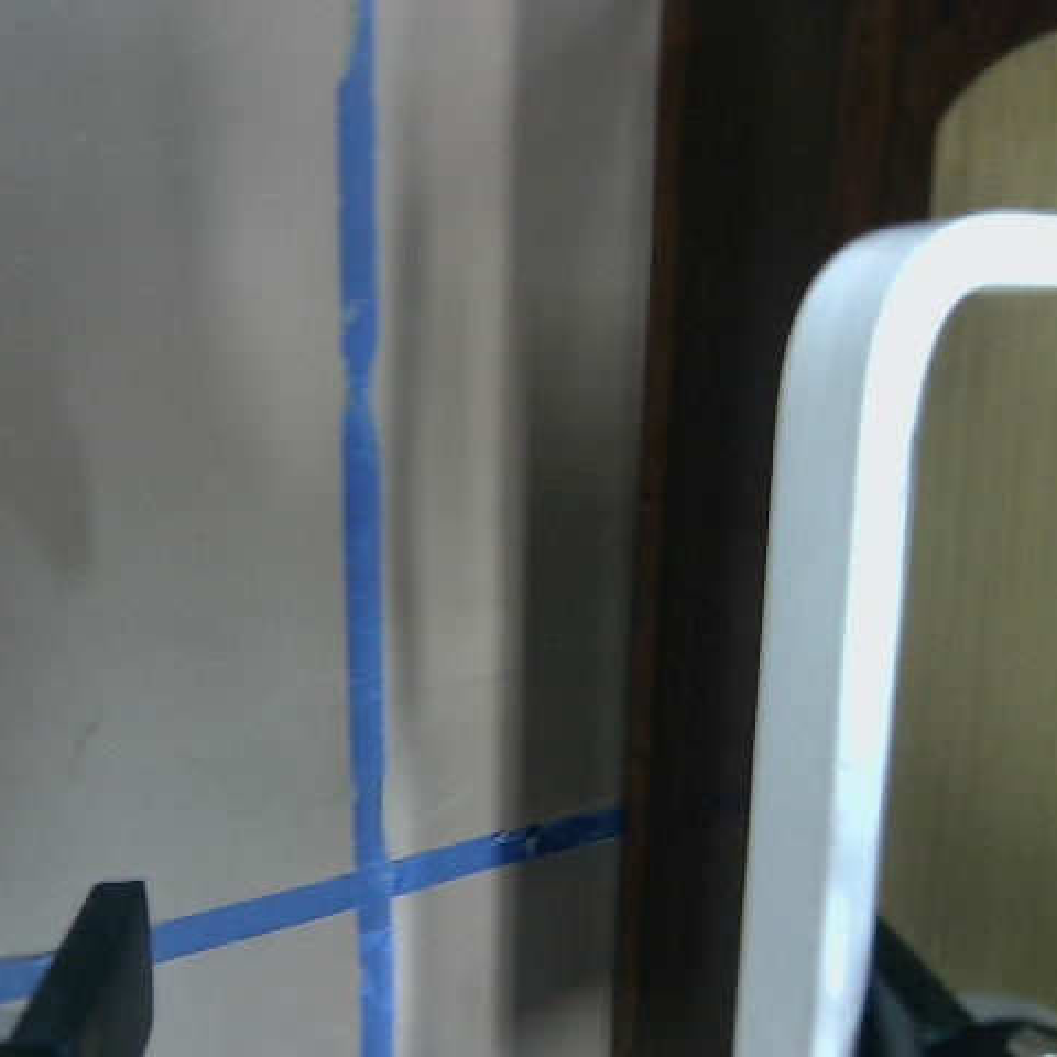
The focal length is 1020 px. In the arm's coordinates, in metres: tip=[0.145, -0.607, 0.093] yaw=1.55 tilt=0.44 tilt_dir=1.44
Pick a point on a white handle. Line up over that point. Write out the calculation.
White handle: pixel (855, 615)
Where the gripper would land: (248, 708)
Error right in the image ≈ 0.042 m
Error up in the image ≈ 0.049 m
Image right, in the arm's axes = (cos(yaw), sin(yaw)) = (cos(1.55), sin(1.55)) = (0.021, 1.000)
Image up, in the arm's axes = (-sin(yaw), cos(yaw)) = (-1.000, 0.021)
Move = error right × image right + error up × image up = 0.042 × (0.021, 1.000) + 0.049 × (-1.000, 0.021) = (-0.048, 0.043) m
Target = tip + move = (0.145, -0.607) + (-0.048, 0.043) = (0.097, -0.564) m
Distance to move = √((-0.048)² + 0.043²) = 0.064 m
Lined up already (within 0.02 m)? 0.064 ≥ 0.02, so no
